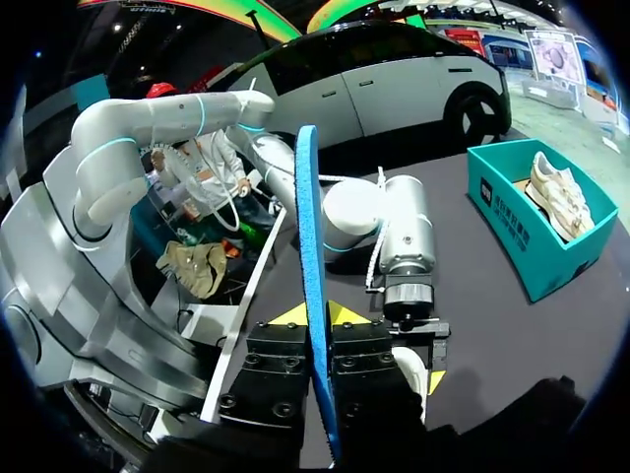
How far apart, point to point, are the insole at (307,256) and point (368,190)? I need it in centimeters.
approximately 28.6 cm
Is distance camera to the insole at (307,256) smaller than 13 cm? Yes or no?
yes
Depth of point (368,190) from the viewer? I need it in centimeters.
approximately 34.8 cm
